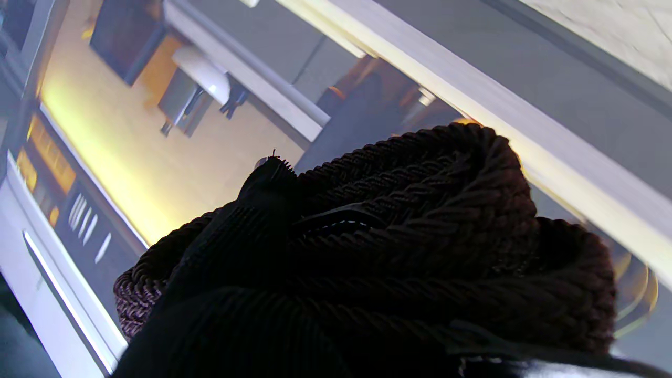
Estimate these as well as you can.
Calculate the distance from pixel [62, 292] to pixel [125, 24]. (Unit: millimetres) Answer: Approx. 604mm.
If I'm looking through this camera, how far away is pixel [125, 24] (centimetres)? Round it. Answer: Approx. 54cm.
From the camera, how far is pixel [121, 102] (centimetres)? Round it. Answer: Approx. 56cm.
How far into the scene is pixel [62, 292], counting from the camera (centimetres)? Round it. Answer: Approx. 65cm.
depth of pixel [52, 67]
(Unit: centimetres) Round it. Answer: Approx. 63cm.
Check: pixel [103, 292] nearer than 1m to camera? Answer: Yes.
